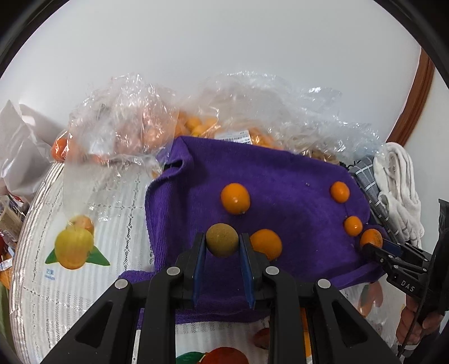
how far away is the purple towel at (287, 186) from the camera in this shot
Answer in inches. roughly 10.0 in
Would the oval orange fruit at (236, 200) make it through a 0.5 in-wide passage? no
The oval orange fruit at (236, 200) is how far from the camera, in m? roughly 0.182 m
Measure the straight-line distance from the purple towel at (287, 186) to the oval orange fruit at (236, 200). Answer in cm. roughly 11.4 cm
